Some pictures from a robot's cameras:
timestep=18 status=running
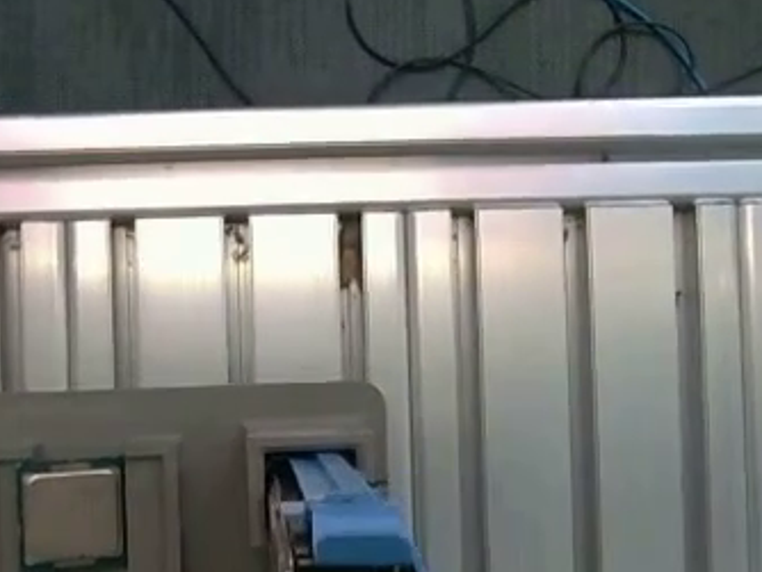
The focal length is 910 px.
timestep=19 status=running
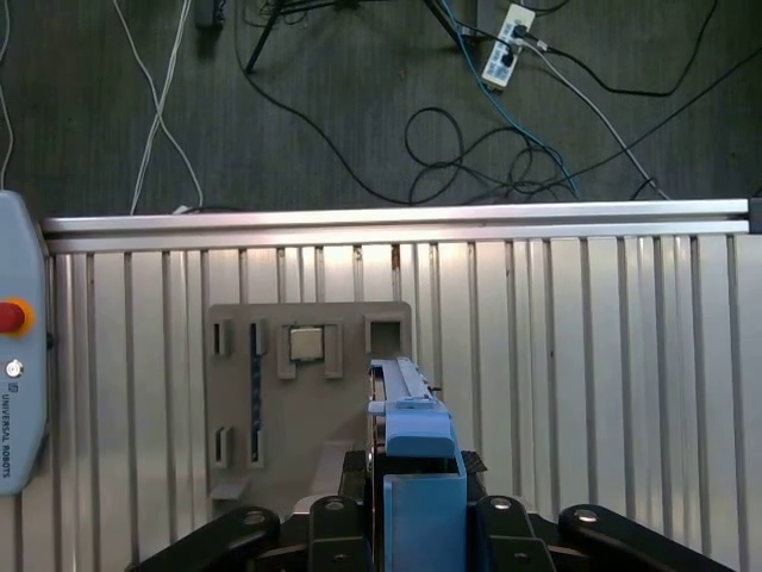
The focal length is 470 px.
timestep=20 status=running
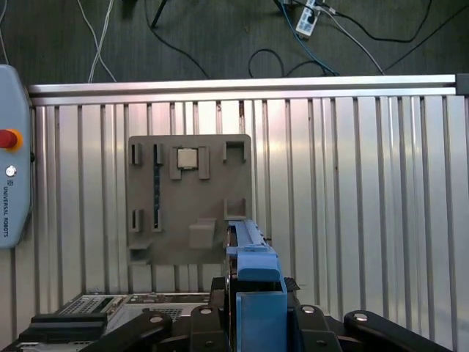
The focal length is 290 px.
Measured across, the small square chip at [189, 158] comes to 0.032 meters.
